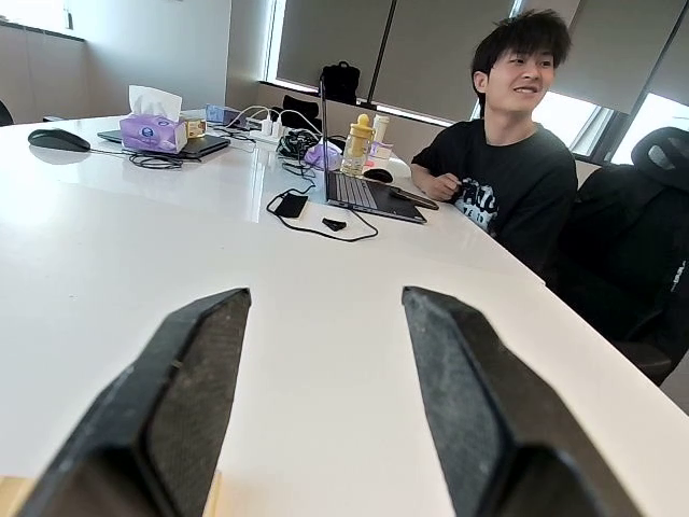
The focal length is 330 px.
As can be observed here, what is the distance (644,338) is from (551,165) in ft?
1.56

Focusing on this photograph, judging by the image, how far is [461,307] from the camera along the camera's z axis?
75mm

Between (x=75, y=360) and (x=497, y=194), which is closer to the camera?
(x=75, y=360)

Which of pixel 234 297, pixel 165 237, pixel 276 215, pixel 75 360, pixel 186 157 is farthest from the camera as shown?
pixel 186 157

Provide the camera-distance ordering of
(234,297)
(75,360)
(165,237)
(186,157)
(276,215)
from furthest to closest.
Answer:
(186,157)
(276,215)
(165,237)
(75,360)
(234,297)

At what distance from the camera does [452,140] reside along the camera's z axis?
3.233 feet

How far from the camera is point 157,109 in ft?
2.37

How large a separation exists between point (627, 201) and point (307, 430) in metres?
0.98

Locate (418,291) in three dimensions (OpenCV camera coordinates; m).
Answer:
(0.023, 0.004, 0.093)

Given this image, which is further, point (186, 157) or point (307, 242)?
point (186, 157)

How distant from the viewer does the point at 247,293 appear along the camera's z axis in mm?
100

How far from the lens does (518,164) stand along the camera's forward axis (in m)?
0.85

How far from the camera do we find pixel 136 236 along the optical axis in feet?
1.33

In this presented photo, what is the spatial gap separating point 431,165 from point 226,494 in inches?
40.97

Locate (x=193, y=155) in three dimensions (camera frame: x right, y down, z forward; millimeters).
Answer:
(-337, -284, 765)

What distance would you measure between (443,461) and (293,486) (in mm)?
160

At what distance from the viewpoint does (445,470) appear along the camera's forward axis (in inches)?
2.79

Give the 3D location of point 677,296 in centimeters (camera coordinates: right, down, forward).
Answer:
(79.1, 4.5, 75.1)

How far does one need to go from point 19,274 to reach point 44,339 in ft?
0.34

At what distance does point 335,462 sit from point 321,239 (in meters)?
0.37

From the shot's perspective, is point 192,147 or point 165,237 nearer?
point 165,237

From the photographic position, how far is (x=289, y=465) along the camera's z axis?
20.7cm

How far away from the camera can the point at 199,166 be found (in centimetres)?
73.3
